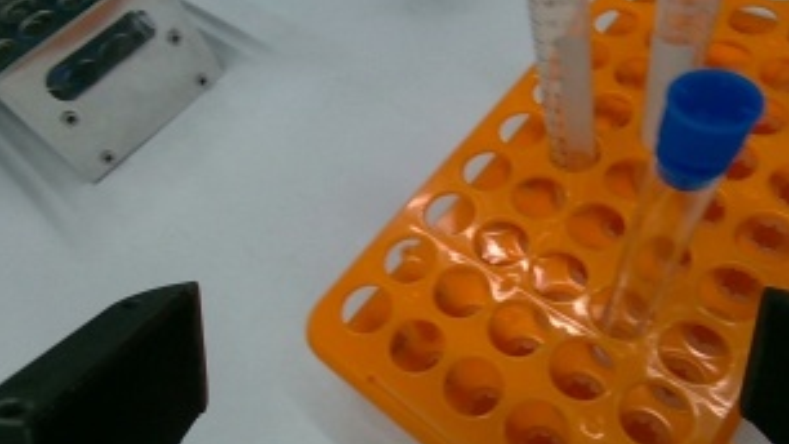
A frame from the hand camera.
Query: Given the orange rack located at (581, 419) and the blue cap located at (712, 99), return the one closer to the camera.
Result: Between the blue cap located at (712, 99) and the orange rack located at (581, 419), the nearer to the camera turns out to be the blue cap.
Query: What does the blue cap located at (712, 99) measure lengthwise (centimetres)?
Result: The longest visible dimension of the blue cap located at (712, 99) is 2.2 centimetres.
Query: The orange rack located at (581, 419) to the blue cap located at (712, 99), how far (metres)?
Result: The distance separating the orange rack located at (581, 419) and the blue cap located at (712, 99) is roughly 0.091 metres.
